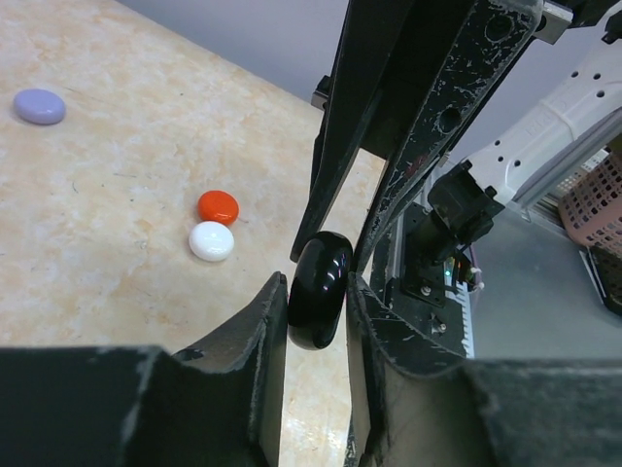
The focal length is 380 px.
Pretend the robot grabs the white disc at x=211, y=241 and brings it to the pale purple disc at x=39, y=106. Does the gripper carry it left or right in the frame?
left
Compared with the orange disc at x=218, y=206, is the pale purple disc at x=39, y=106 on the right or the left in the picture?
left
If the robot picked up the white disc at x=211, y=241, which way would it have to carry it in the image to reach the pale purple disc at x=39, y=106, down or up?
up
Does the orange disc at x=218, y=206 have a width larger than 0.07 meters? Answer yes or no.
no
When the pale purple disc at x=39, y=106 is moved to the orange disc at x=218, y=206, is the motion up or down in the image?
down
